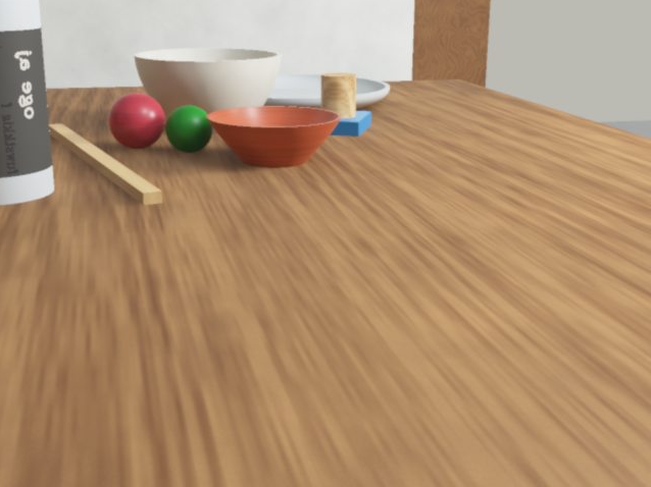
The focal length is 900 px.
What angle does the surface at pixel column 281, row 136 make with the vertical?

approximately 33 deg

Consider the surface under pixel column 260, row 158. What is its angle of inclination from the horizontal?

approximately 49 deg

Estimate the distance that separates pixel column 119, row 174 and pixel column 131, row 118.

approximately 3.9in

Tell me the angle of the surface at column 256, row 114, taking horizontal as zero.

approximately 58 deg

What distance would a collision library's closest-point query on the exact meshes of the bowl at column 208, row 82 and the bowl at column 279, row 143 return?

approximately 1.8in

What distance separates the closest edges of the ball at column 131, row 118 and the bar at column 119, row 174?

approximately 0.7in

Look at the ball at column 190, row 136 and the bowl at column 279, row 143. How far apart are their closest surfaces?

approximately 0.4in

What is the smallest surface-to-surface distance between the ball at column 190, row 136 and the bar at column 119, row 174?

approximately 1.9in

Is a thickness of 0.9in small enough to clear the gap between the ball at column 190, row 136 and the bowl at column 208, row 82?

yes

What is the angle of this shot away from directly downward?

approximately 73 deg

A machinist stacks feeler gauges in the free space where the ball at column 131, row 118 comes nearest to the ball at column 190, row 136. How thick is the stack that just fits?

approximately 0.2in

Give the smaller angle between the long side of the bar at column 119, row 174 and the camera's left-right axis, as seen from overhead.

approximately 62 deg

